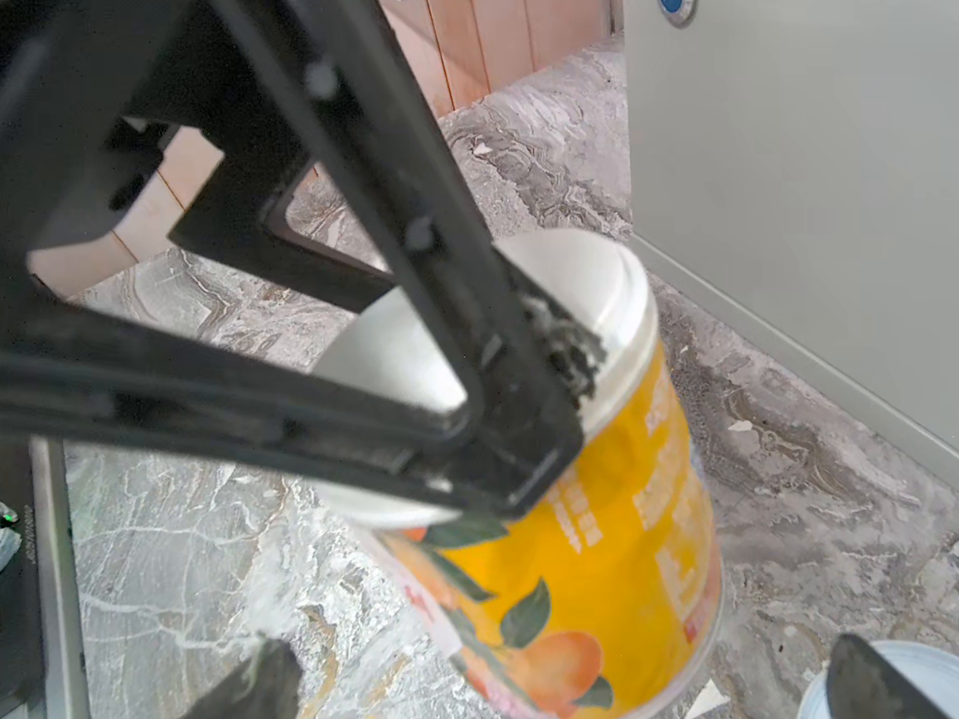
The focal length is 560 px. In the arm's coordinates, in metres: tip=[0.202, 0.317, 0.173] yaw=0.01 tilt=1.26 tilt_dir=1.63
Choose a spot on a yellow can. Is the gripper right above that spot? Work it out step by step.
Yellow can: pixel (575, 551)
Spot straight below the gripper: (549, 666)
Gap right in the image ≈ 0.007 m
Gap up in the image ≈ 0.006 m
Image right, in the arm's axes = (cos(yaw), sin(yaw)) = (cos(0.01), sin(0.01)) = (1.000, 0.010)
Image up, in the arm's axes = (-sin(yaw), cos(yaw)) = (-0.010, 1.000)
Move = gap right × image right + gap up × image up = 0.007 × (1.000, 0.010) + 0.006 × (-0.010, 1.000) = (0.007, 0.006) m
New position = tip + move = (0.202, 0.317) + (0.007, 0.006) = (0.209, 0.323) m
Length of the move = √(0.007² + 0.006²) = 0.009 m
Lined up (within 0.02 m)? 0.009 < 0.02, so yes
